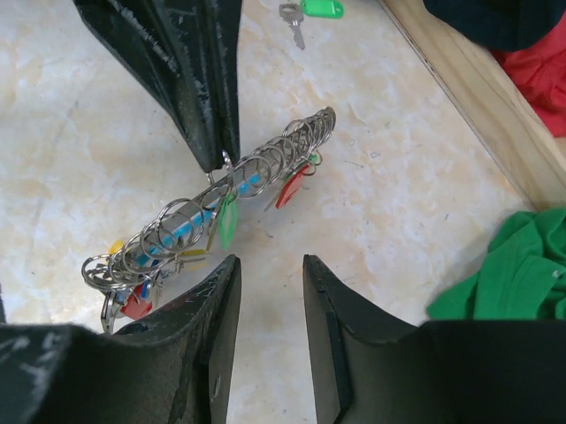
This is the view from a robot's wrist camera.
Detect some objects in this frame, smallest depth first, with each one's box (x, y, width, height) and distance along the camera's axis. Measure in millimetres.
- key with red tag: [121, 284, 32, 37], 163 mm
- green cloth: [427, 208, 139, 112], 267 mm
- black cloth: [424, 0, 142, 52], 304 mm
- wooden box: [382, 0, 184, 209], 331 mm
- red cloth: [492, 14, 74, 123], 333 mm

